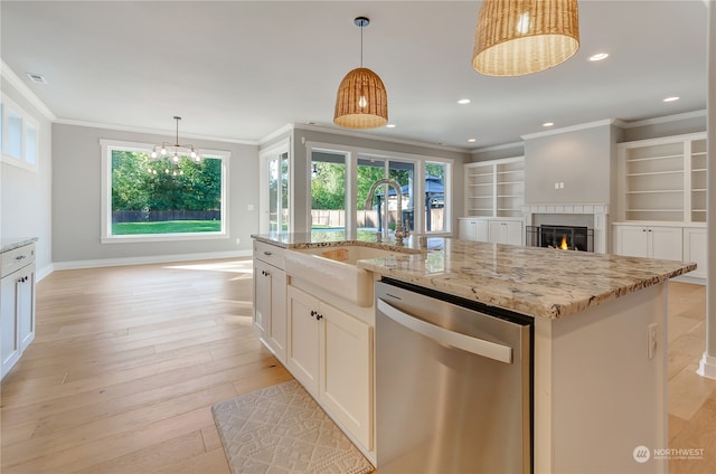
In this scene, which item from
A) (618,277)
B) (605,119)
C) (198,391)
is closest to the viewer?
(618,277)

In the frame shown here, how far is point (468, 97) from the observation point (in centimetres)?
476

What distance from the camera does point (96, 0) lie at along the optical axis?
2.56 m

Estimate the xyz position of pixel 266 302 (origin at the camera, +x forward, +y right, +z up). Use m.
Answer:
(2.57, -0.68, -0.49)

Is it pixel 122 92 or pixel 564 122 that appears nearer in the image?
pixel 122 92

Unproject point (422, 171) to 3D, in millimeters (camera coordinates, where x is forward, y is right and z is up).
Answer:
(7953, 1493, 1519)

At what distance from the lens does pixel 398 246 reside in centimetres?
195

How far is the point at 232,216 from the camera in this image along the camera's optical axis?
775cm

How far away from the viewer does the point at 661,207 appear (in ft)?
19.1

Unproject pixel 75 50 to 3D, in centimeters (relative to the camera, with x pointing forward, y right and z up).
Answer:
(336, -277, 182)

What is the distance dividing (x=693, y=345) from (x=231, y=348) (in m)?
3.79

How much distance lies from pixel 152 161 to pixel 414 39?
606 centimetres

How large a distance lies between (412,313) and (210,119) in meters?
5.95

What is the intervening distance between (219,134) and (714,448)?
788 centimetres

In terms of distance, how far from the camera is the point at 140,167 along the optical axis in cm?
694

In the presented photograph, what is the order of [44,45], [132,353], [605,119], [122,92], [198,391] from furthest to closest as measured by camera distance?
[605,119] → [122,92] → [44,45] → [132,353] → [198,391]

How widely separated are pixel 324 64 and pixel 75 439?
3633 millimetres

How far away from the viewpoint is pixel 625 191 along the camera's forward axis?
6020mm

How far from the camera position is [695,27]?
2.98 metres

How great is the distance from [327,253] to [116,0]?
2.48 meters

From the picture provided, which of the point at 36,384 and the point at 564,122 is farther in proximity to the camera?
the point at 564,122

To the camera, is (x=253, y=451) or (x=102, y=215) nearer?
(x=253, y=451)

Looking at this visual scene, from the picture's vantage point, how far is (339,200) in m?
6.92
